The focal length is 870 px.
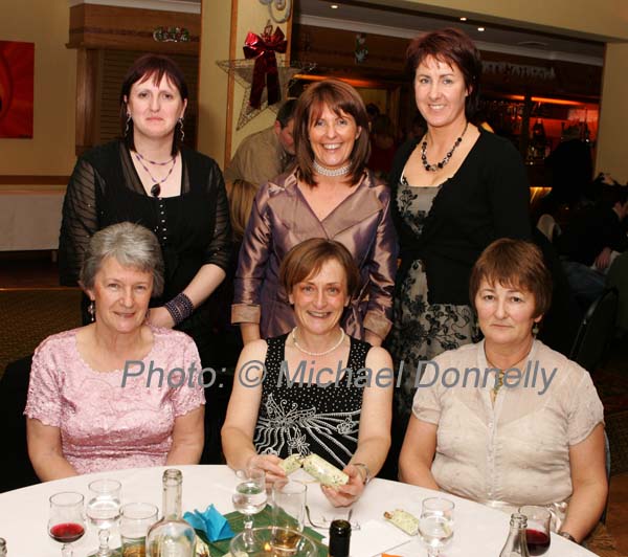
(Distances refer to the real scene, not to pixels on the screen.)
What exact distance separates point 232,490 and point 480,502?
2.34 feet

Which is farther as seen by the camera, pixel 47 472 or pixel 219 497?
pixel 47 472

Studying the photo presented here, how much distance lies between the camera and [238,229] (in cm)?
370

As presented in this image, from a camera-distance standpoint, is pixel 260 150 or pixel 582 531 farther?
pixel 260 150

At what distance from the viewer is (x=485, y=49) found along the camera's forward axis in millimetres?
10195

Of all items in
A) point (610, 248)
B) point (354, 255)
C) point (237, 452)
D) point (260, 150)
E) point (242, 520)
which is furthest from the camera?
point (610, 248)

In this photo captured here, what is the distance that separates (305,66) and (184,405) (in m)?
3.04

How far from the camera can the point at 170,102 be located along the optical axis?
2.93 m

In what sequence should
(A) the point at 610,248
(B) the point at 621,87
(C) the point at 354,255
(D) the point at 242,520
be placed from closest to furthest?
(D) the point at 242,520 < (C) the point at 354,255 < (A) the point at 610,248 < (B) the point at 621,87

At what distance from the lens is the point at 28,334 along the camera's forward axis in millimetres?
6211

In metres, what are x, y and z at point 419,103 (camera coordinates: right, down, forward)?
(0.34, -0.57, 2.82)

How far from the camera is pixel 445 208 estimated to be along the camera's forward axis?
9.06 feet

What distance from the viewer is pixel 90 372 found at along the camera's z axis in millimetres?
2467

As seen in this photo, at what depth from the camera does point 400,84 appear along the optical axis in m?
9.95

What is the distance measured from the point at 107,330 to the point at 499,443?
1.14m

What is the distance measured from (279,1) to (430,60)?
2.75m

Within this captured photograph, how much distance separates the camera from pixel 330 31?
29.6ft

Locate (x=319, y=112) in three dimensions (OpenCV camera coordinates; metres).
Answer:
(0.02, -0.54, 2.83)

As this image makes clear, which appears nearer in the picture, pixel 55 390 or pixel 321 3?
pixel 55 390

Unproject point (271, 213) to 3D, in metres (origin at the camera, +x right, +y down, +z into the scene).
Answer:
(-0.14, -0.22, 2.90)

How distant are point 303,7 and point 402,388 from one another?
618 cm

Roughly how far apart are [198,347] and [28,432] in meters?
0.80

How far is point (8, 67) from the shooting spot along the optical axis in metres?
9.16
